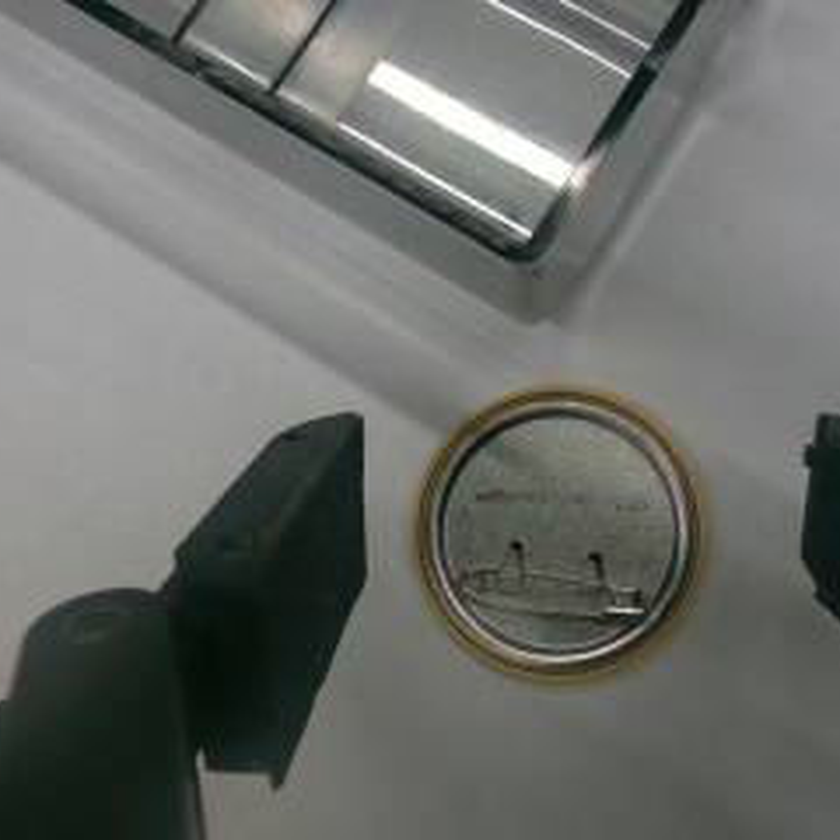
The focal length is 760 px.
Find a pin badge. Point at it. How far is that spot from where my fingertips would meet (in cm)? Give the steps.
Where the fingertips would meet: at (577, 463), depth ≈ 11.2 cm
Pin badge: at (561, 526), depth ≈ 11.8 cm
Ahead = object depth − fingertip depth = 11.8 − 11.2 = 0.6 cm
Right of the fingertips ≈ -0.2 cm
Down from the fingertips ≈ 1.0 cm
Total distance = √(ahead² + right² + down²) = √(0.6² + (-0.2)² + 1.0²) = 1.2 cm
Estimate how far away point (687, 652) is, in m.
0.116
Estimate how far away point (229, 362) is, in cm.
12.4
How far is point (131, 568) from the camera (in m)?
0.121
